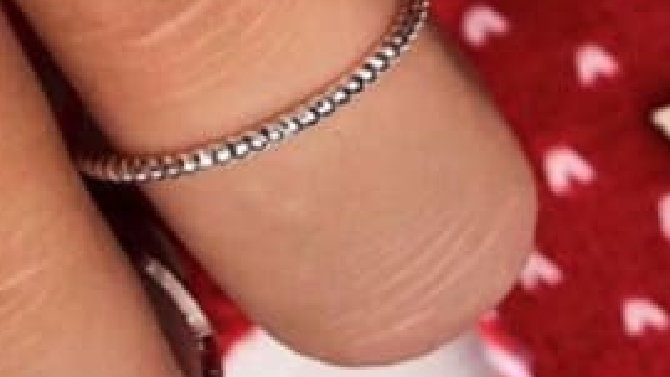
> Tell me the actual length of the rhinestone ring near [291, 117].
roughly 0.7 inches
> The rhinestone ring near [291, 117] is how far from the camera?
roughly 5.4 inches
